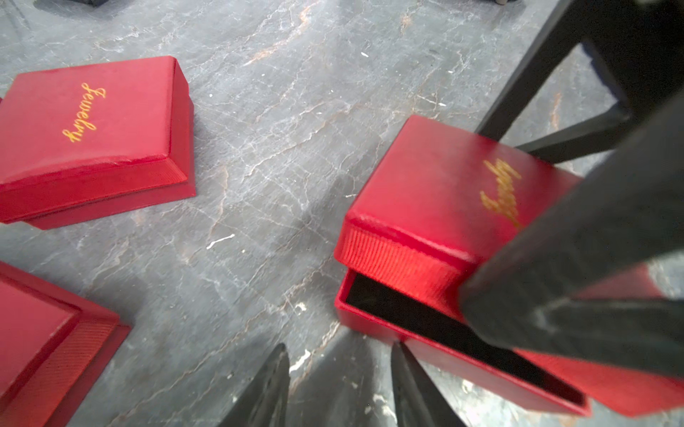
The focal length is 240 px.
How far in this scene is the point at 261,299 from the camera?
12.2 cm

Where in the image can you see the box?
(625,391)

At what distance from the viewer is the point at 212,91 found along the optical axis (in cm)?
19.4

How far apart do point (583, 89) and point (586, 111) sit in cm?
3.2

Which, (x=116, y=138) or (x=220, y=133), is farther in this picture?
(x=220, y=133)

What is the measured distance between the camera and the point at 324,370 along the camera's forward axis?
0.358 ft

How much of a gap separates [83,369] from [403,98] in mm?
241

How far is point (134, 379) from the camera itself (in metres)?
0.104

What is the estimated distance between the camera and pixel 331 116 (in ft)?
0.617

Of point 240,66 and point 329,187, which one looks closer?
point 329,187

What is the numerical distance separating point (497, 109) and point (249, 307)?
0.477 feet

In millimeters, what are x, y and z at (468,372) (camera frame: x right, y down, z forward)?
(52, 59, 97)

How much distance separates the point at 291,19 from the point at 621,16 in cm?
26.2

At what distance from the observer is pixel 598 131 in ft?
0.328

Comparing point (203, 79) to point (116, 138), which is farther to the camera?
point (203, 79)

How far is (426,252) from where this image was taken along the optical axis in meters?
0.061

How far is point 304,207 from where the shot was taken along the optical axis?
0.148 m

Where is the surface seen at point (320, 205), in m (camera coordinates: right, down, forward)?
(-0.012, -0.006, 0.150)
